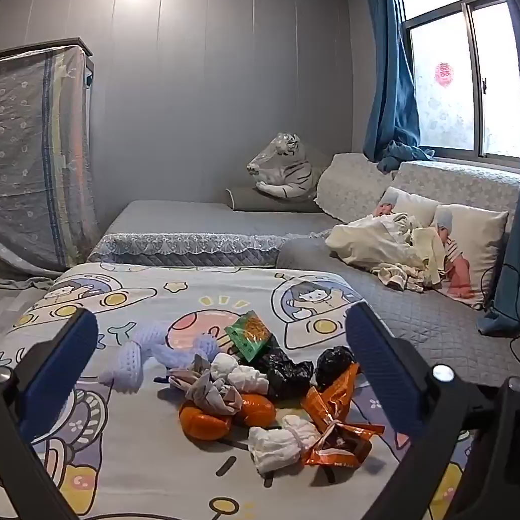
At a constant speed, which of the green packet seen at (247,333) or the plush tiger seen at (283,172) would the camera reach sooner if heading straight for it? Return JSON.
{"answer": "the green packet"}
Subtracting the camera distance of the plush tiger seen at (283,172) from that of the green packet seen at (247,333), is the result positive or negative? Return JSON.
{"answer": "negative"}
